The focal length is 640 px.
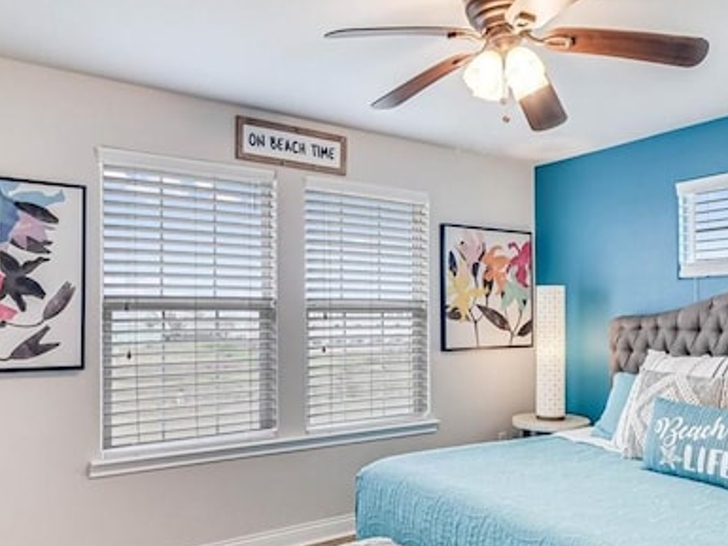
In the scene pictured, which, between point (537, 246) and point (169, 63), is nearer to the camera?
point (169, 63)

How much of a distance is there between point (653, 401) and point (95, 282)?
2.67m

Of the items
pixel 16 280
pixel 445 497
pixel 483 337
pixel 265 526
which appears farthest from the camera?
pixel 483 337

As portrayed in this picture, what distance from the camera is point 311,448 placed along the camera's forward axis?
11.9 feet

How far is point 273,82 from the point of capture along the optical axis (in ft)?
10.3

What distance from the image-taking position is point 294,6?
239 cm

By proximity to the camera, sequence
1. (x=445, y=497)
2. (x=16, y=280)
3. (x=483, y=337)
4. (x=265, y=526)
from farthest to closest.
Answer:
(x=483, y=337)
(x=265, y=526)
(x=16, y=280)
(x=445, y=497)

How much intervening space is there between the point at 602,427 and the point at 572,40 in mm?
2166

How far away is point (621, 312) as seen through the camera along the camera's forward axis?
403 cm

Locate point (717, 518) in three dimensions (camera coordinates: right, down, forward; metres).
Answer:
(1.17, 0.81, 2.00)

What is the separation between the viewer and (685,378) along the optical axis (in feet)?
9.47

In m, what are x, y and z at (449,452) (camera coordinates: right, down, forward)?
(0.41, 0.86, 3.00)

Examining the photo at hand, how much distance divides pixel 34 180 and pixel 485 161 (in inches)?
107

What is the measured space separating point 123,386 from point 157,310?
40cm

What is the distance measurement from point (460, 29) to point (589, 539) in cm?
174

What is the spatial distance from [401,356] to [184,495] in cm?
152

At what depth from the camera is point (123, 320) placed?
3170mm

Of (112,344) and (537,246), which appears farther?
(537,246)

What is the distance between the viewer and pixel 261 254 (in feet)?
11.7

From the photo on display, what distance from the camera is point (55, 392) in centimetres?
298

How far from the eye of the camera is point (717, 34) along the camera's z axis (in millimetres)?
2508

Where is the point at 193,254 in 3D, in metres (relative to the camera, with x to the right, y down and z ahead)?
(-0.86, -0.09, 3.36)

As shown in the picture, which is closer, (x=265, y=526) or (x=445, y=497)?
(x=445, y=497)
